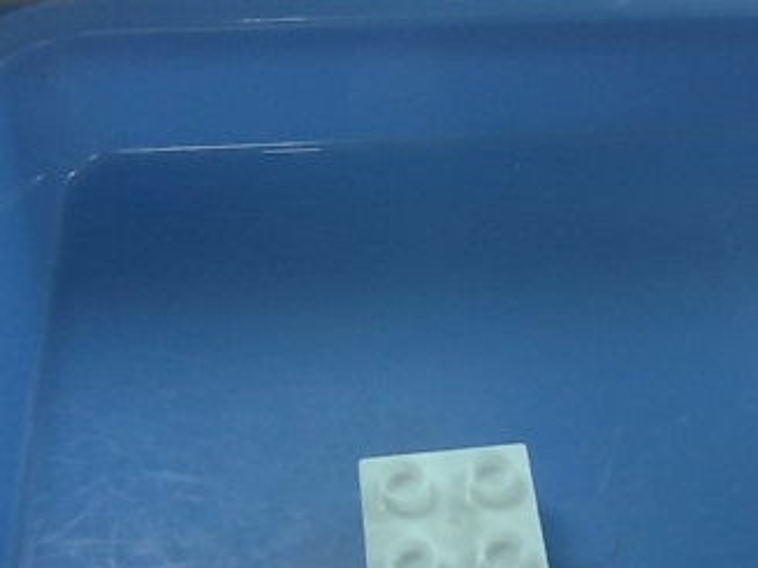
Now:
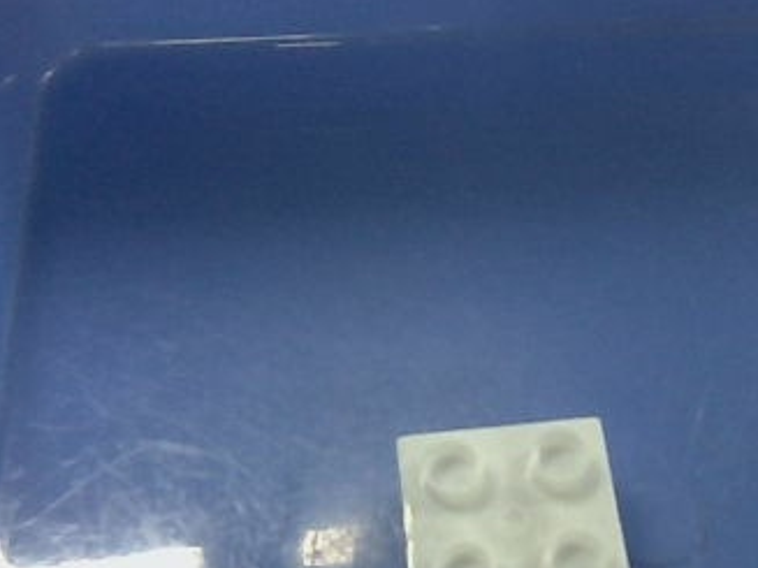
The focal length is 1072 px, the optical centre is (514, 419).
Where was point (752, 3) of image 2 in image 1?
[663, 116]
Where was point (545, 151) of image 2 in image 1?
[489, 237]
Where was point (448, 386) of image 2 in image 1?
[404, 426]
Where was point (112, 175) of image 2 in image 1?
[124, 256]
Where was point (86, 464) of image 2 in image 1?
[99, 490]
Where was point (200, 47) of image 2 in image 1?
[200, 153]
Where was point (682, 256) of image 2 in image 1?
[602, 320]
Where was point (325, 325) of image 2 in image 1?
[302, 377]
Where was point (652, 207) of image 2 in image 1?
[578, 281]
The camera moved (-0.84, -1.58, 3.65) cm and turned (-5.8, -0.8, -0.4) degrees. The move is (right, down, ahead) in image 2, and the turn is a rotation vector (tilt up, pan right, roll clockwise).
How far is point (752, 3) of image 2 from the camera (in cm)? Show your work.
Match in image 1: (663, 116)
Lens distortion: small
Corrected for the turn = (663, 116) rotated by (5.8, 0.8, 0.4) degrees = (686, -5)
Shift in x = 686 - 752 = -66 px
Pixels from centre = 686 - 514 = 172 px
Depth = (focal length * move right - pixels from centre * move ahead) / shift = (1072 * (-0.84) - 172 * 3.65) / (-66) = (-900.48 - 627.8) / (-66) = -1528.28 / (-66) = 23.2 cm
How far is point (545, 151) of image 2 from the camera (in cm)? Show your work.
Match in image 1: (489, 237)
Lens distortion: small
Corrected for the turn = (489, 237) rotated by (5.8, 0.8, 0.4) degrees = (505, 123)
Shift in x = 505 - 545 = -40 px
Pixels from centre = 505 - 514 = -9 px
Depth = (focal length * move right - pixels from centre * move ahead) / shift = (1072 * (-0.84) - (-9) * 3.65) / (-40) = (-900.48 - (-32.85)) / (-40) = -867.63 / (-40) = 21.7 cm
